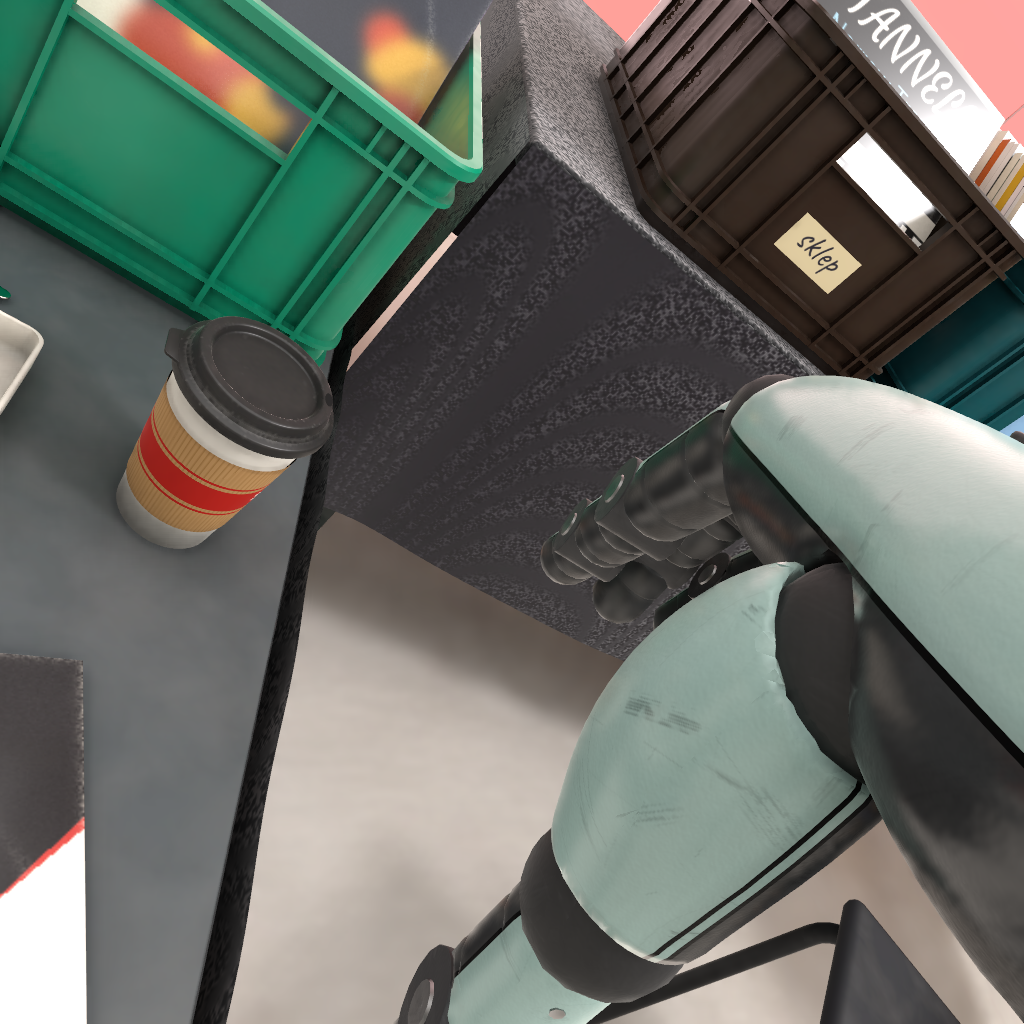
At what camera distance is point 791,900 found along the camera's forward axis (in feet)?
5.516

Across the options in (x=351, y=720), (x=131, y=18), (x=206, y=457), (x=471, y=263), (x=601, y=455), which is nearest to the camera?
(x=206, y=457)

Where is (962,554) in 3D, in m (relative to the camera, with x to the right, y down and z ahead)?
(0.038, 0.004, 0.074)

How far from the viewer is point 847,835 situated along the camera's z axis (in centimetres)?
8.8

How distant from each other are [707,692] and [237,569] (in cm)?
48.0

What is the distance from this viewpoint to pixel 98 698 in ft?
1.398

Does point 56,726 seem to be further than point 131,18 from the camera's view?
No

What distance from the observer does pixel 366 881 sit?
1.104 meters

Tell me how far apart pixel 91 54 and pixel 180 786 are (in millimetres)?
419

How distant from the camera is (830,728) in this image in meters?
0.084

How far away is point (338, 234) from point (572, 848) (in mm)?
553

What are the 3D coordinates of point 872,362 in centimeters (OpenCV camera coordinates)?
(37.6, -15.6, 92.2)

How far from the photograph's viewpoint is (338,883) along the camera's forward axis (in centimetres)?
107.7

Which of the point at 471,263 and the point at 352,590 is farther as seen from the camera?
the point at 352,590

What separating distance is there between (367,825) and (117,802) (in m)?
0.801

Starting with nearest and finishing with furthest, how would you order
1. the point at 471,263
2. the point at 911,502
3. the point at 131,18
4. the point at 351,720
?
the point at 911,502, the point at 131,18, the point at 471,263, the point at 351,720

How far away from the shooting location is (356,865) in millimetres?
1108

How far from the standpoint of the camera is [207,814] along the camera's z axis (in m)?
0.428

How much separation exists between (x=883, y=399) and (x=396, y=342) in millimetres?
783

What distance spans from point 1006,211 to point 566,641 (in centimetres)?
102.3

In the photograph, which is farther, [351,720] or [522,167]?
[351,720]

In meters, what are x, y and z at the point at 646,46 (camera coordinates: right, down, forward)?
(0.152, -0.525, 0.997)

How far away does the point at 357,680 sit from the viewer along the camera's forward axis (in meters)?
1.291
